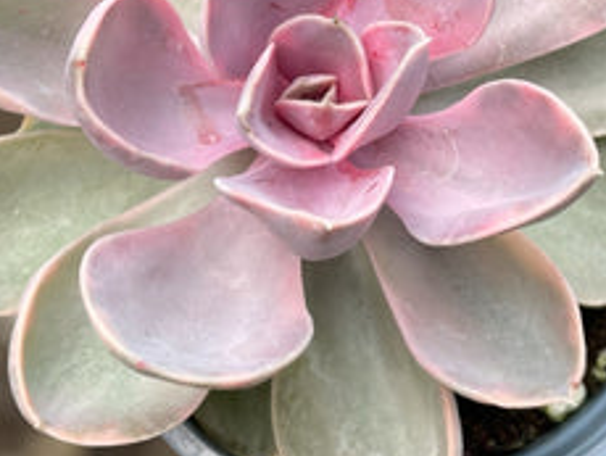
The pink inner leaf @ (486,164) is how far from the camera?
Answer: Approximately 31.9 centimeters.
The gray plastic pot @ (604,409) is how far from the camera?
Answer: Approximately 35.8 centimeters.
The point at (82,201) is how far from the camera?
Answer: Approximately 34.1 centimeters.
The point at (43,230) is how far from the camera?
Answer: Approximately 33.6 centimeters.
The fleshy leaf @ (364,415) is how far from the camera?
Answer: Approximately 33.2 centimeters.
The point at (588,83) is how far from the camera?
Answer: Approximately 34.0 centimeters.
